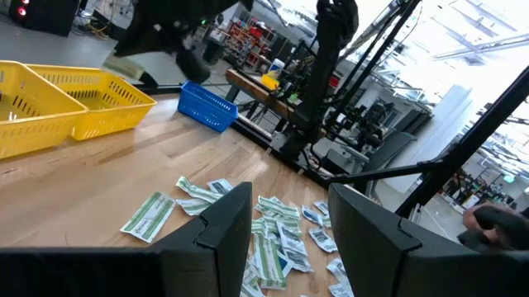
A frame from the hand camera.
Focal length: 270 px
If the white packet located at (x=324, y=240) is struck on the side facing away from the pale green-striped strip packet located at (x=145, y=223), which way does it get knocked from the camera's view, right or left?
A: right
B: left
Answer: B
Is the pale green-striped strip packet located at (x=145, y=223)'s pixel column index in the image higher than the white packet located at (x=324, y=240)'s?
A: yes
B: no
Answer: B
